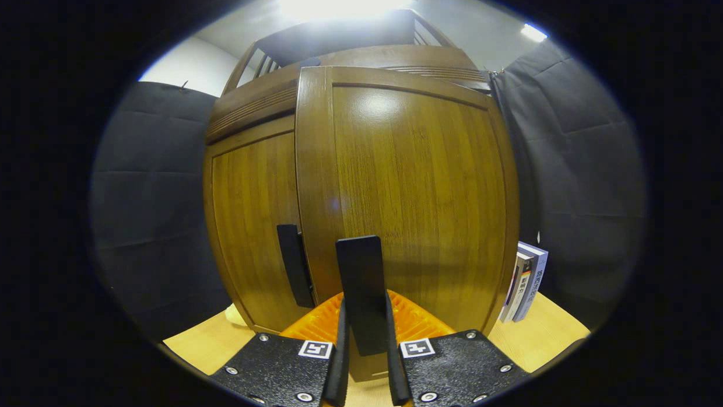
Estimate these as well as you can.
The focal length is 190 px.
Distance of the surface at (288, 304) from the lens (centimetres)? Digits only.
28.5
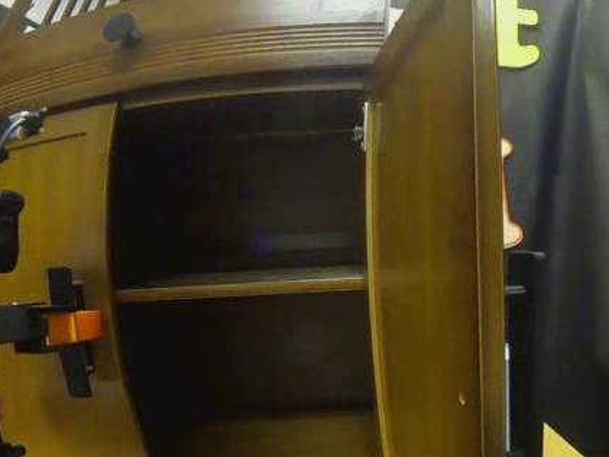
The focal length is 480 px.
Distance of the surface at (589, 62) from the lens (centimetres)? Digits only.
116.2
